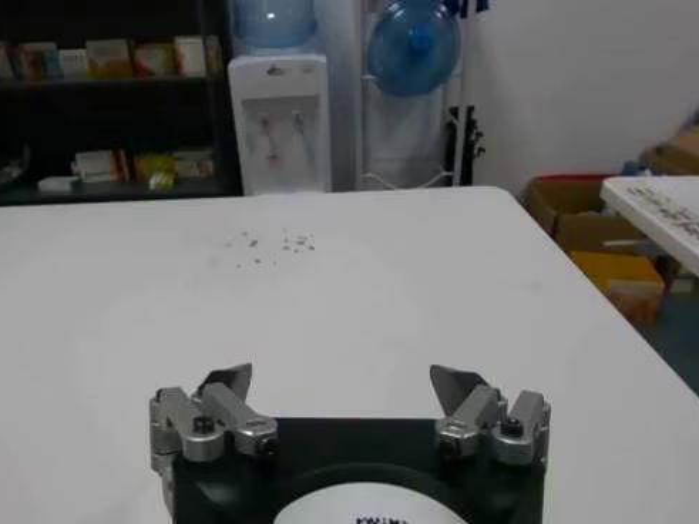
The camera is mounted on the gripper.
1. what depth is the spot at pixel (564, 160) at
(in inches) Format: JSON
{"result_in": 77.3}
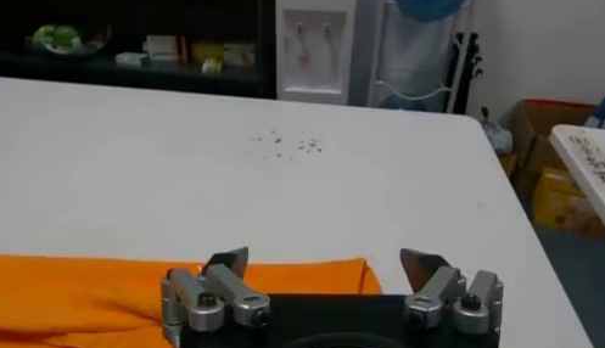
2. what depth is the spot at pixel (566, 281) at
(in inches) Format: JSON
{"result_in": 54.8}
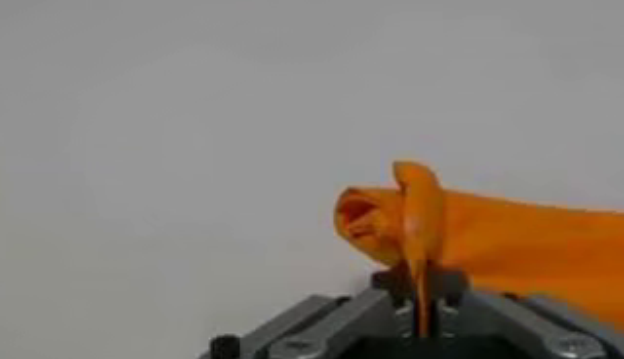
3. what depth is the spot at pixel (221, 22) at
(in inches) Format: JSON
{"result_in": 18.7}
